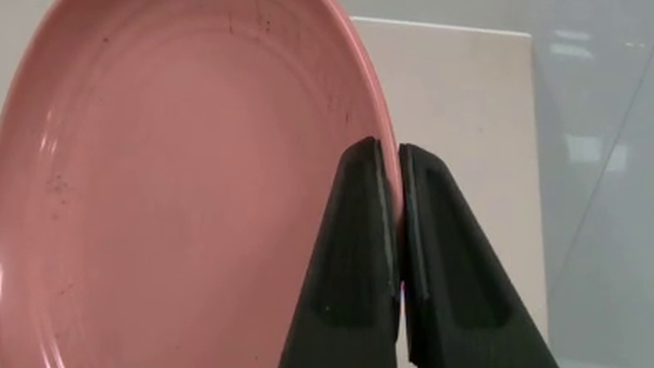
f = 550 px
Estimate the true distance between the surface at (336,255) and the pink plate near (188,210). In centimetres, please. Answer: roughly 9.0 centimetres
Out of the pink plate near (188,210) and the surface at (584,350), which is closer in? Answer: Looks like the pink plate near (188,210).
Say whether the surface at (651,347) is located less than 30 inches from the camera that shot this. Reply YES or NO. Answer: NO
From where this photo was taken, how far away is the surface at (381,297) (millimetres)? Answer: Approximately 82 millimetres.
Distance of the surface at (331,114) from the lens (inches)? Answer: 5.3 inches or so.
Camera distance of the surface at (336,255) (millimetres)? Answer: Close to 89 millimetres.
